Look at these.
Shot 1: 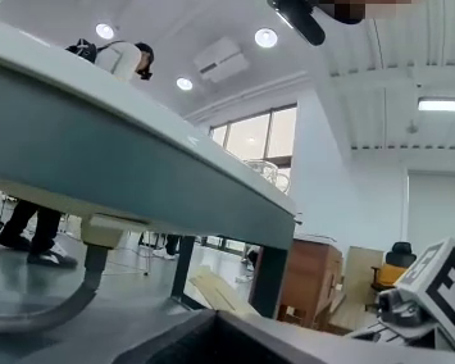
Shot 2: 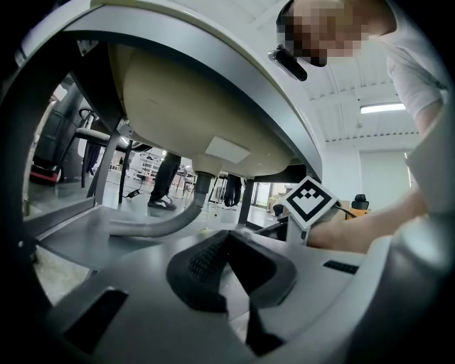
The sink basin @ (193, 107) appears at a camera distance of 0.13 metres.
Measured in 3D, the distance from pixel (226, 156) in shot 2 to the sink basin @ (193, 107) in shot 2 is 0.12 metres.
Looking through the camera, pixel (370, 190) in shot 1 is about 3.14 metres away.
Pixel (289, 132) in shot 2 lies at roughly 0.15 metres from the camera.
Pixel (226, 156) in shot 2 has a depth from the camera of 0.23 metres.
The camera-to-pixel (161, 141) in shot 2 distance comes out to 0.22 metres.
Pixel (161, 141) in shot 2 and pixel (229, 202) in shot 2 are 2.03 metres apart.
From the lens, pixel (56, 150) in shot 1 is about 0.12 metres away.
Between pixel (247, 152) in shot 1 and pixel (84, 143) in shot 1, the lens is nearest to pixel (84, 143) in shot 1.
